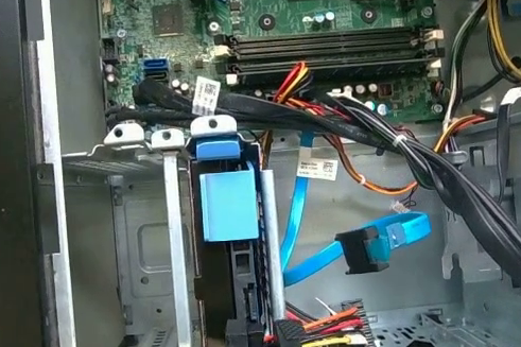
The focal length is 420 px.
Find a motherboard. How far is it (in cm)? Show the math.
Pixel: (226, 0)
Opposite edges: (101, 20), (434, 20)
Apparent size = 434 - 101 = 333 px
Real size ≈ 24.3 cm
Distance = focal length · real size / apparent size = 420 · 24.3 / 333 = 30.6 cm
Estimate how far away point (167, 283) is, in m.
0.312
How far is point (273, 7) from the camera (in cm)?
30.5
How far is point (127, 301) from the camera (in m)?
0.309
